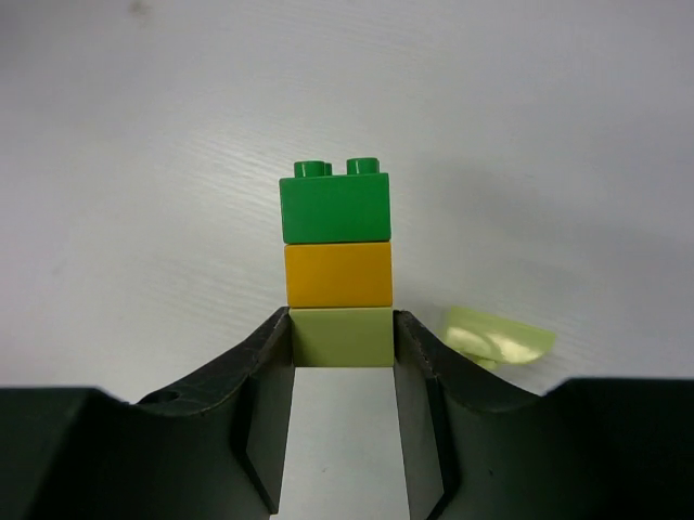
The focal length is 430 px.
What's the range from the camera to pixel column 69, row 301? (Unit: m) 0.25
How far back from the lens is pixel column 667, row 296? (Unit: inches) 8
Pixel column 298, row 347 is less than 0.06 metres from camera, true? Nope.
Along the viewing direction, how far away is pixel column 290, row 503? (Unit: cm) 22
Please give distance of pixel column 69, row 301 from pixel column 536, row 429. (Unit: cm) 27
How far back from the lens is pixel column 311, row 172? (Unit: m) 0.12
